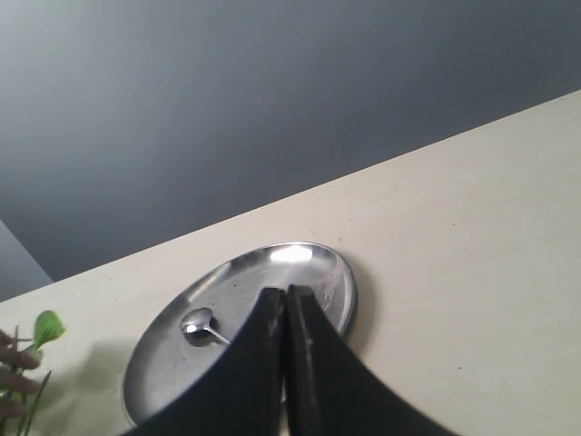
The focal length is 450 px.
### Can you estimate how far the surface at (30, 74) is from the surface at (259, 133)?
49.1 cm

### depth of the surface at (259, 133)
98.6 cm

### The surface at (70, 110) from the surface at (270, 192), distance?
47.0 cm

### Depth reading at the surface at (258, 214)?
70.5 cm

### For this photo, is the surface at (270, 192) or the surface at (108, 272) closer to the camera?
the surface at (108, 272)

